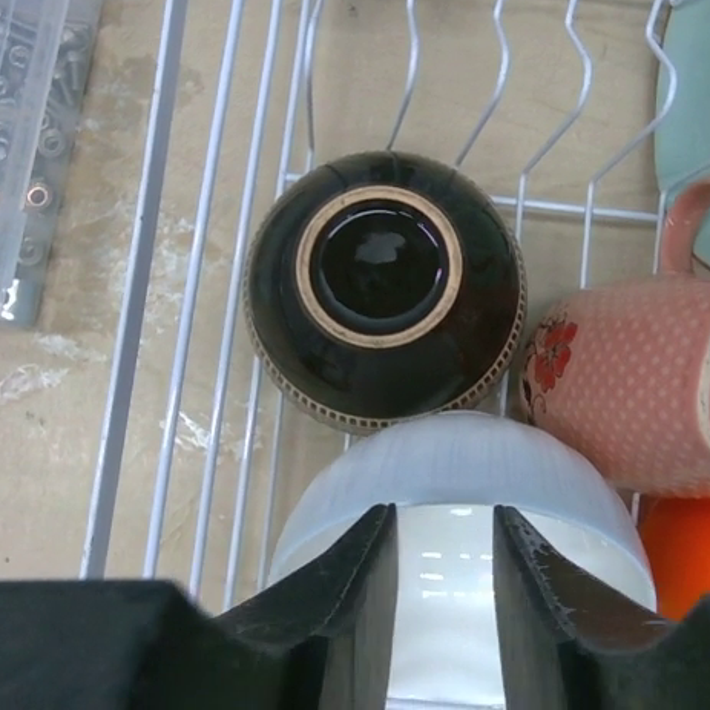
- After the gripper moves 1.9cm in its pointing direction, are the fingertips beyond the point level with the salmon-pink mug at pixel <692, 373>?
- no
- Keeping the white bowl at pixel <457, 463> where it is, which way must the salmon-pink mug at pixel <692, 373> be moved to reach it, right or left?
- left
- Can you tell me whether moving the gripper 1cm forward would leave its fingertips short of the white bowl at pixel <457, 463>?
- yes
